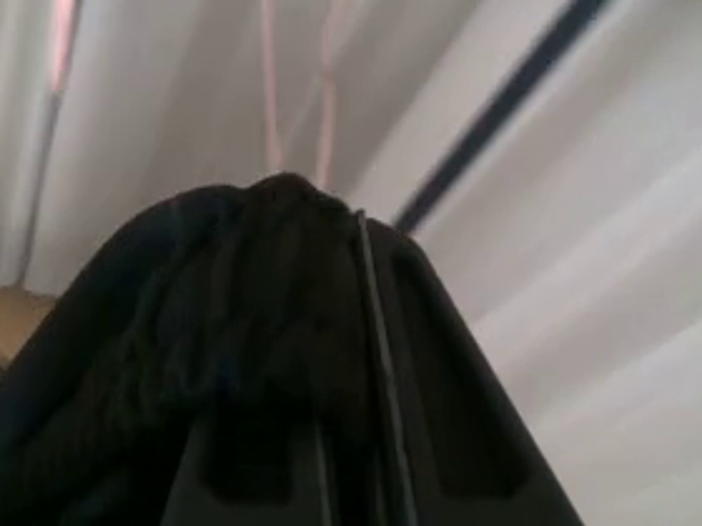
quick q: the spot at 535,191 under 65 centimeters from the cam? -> nope
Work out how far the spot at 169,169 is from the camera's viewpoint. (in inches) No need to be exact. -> 45 inches
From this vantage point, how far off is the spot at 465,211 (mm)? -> 1006 millimeters
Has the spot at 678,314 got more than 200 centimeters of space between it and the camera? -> nope
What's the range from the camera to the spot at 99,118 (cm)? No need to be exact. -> 106 centimeters
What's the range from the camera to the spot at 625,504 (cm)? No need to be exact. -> 125 centimeters
